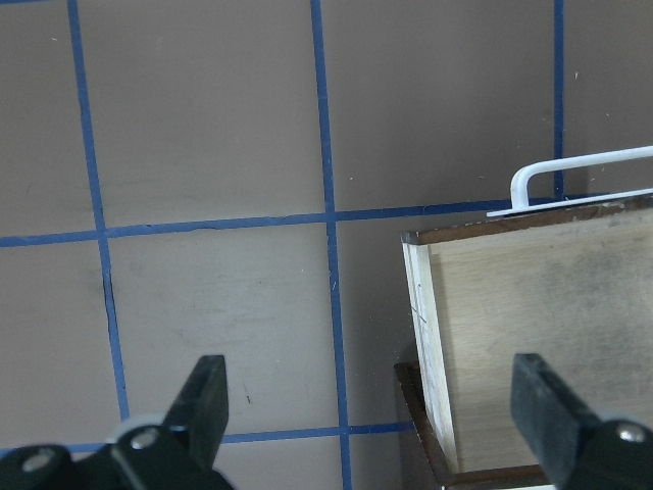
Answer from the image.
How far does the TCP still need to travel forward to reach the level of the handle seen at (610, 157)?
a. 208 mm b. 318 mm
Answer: a. 208 mm
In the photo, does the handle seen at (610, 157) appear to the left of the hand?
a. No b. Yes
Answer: a. No
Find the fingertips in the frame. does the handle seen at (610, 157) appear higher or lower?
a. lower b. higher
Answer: b. higher
